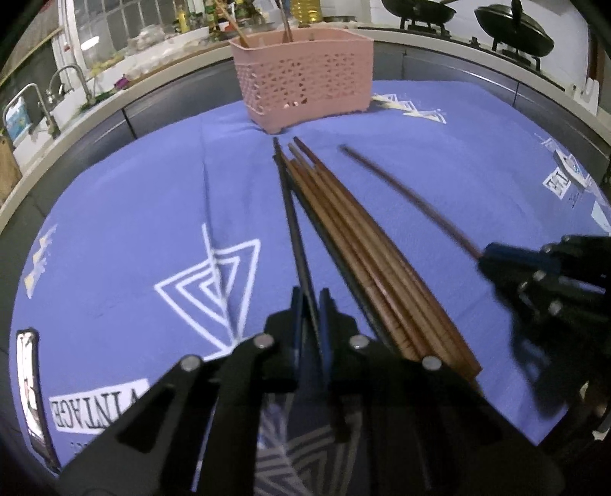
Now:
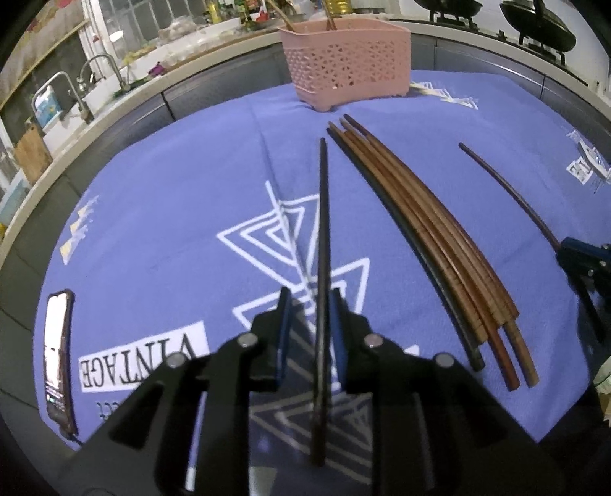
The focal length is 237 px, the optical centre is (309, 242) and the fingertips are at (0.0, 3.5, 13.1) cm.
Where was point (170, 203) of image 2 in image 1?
[115, 242]
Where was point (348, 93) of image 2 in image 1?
[300, 112]
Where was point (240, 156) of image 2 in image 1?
[182, 189]
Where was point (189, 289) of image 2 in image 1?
[132, 344]
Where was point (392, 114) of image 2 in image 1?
[348, 135]
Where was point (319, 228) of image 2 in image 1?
[254, 283]
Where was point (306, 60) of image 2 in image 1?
[254, 78]
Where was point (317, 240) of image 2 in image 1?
[250, 297]
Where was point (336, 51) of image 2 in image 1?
[288, 66]
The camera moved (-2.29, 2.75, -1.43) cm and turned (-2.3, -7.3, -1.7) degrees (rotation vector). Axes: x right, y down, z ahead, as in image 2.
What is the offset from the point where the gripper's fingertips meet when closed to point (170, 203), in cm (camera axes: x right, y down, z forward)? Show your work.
Same point in image 1: (115, 242)
Lens distortion: too large to triangulate
Depth: about 20.4 cm
Right of the camera: about -13.8 cm
Down from the camera: about -3.8 cm
From the fingertips = (right, down, depth) - fingertips = (-13.8, -3.8, 20.4) - (0.0, 3.5, 13.1) = (-13.8, -7.3, 7.3) cm
Is that point where the fingertips would close? no
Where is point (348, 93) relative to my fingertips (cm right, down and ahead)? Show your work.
Same point in image 1: (300, 112)
Lens distortion: too large to triangulate
Depth: about 25.2 cm
Right of the camera: about 4.9 cm
Down from the camera: about -18.7 cm
From the fingertips = (right, down, depth) - fingertips = (4.9, -18.7, 25.2) - (0.0, 3.5, 13.1) = (4.9, -22.2, 12.1) cm
Is that point where the fingertips would close? no
